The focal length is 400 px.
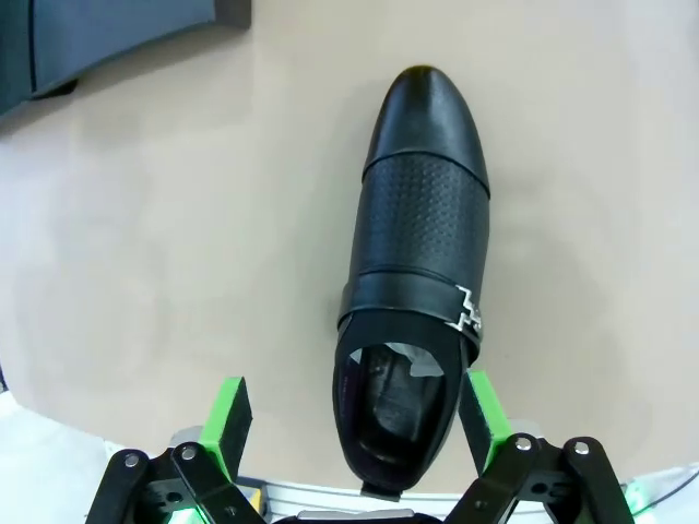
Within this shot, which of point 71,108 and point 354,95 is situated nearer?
point 354,95

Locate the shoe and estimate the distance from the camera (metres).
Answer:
[421, 274], 0.210 metres

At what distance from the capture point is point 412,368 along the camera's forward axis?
21.9 cm

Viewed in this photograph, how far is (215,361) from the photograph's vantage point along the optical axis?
0.329 metres

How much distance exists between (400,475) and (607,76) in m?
0.318

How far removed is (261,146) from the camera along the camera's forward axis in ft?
0.964

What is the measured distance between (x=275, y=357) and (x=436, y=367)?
150mm

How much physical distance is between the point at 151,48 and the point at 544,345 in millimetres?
431

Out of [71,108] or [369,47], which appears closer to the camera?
[369,47]

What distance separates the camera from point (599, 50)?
22.8 centimetres

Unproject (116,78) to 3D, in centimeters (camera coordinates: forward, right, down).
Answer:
(31.4, -23.3, -19.2)

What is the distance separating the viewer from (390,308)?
0.680ft

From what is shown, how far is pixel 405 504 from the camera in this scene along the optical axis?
45.3 cm

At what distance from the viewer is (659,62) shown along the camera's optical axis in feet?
0.709

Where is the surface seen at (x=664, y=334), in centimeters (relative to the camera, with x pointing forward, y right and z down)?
(24.7, 25.7, 5.2)

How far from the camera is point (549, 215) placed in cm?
25.8

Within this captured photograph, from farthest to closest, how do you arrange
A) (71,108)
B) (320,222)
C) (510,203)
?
(71,108)
(320,222)
(510,203)

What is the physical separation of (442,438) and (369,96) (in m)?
0.237
